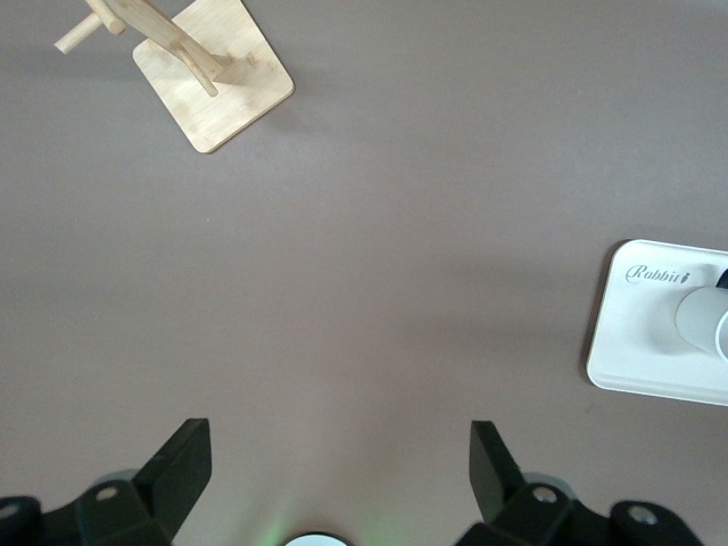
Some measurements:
The cup near column 702, row 325 has a depth from the camera of 56.5 cm.
The spot at column 329, row 522 has a depth from the camera of 70.1 cm.
The tray near column 648, row 341 has a depth from the camera of 63.3 cm.
The spot at column 189, row 528 has a depth from the camera of 71.1 cm.
The spot at column 688, row 477 has a depth from the camera of 67.0 cm.
The spot at column 143, row 462 has a depth from the camera of 69.2 cm.
